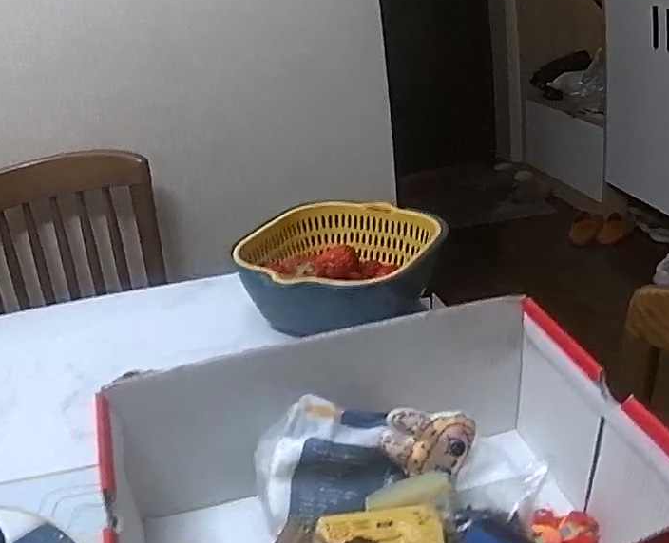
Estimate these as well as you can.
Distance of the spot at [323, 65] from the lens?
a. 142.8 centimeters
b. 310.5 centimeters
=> a
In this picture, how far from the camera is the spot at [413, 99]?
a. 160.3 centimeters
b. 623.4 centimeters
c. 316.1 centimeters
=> c
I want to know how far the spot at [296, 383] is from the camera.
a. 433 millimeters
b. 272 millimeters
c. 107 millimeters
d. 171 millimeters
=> a
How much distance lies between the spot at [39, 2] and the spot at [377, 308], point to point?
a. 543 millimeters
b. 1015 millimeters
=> b
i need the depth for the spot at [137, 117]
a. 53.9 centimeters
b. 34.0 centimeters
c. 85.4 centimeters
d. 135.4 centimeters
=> d
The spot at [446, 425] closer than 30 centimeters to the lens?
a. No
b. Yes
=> a
